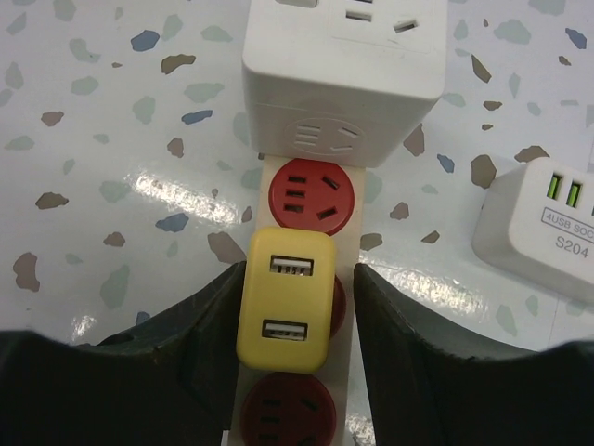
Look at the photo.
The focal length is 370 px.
- If this photo were turned upside down, which would then appear lower in it: the white cube adapter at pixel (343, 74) or the yellow plug?
= the white cube adapter
- With y growing downward, would a filter keeping objects whose y is smaller than the y of the yellow plug keep the white cube adapter?
= yes
